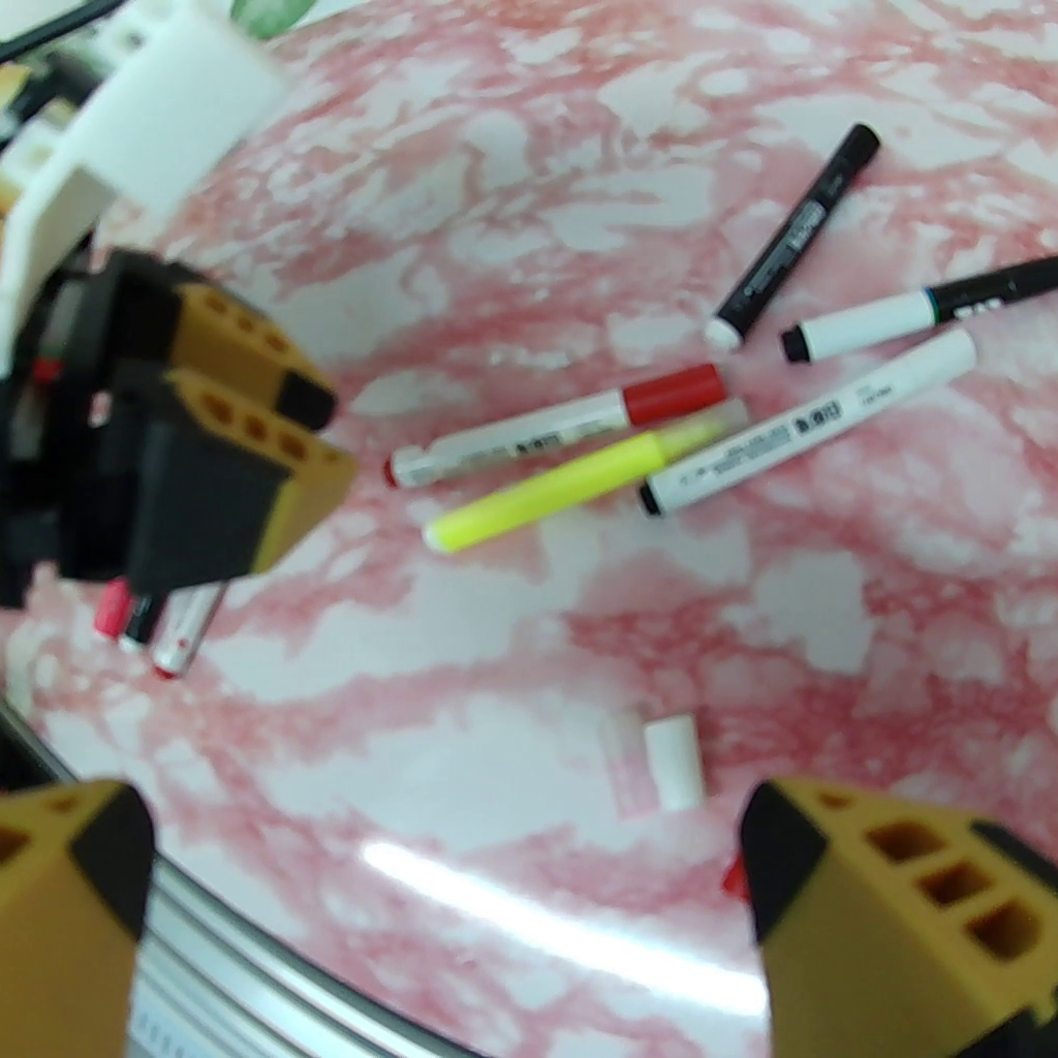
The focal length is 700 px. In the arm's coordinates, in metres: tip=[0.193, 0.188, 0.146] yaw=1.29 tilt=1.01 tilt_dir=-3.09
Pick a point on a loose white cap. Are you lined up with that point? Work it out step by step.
Loose white cap: pixel (674, 764)
Where the gripper would land if lowered vertically: (662, 809)
Gap right in the image ≈ 0.007 m
Gap up in the image ≈ 0.016 m
Image right, in the arm's axes = (cos(yaw), sin(yaw)) = (cos(1.29), sin(1.29)) = (0.277, 0.961)
Image up, in the arm's axes = (-sin(yaw), cos(yaw)) = (-0.961, 0.277)
Move = gap right × image right + gap up × image up = 0.007 × (0.277, 0.961) + 0.016 × (-0.961, 0.277) = (-0.013, 0.011) m
New position = tip + move = (0.193, 0.188) + (-0.013, 0.011) = (0.180, 0.199) m
Length of the move = √((-0.013)² + 0.011²) = 0.017 m
Lined up (within 0.02 m)? 0.017 < 0.02, so yes
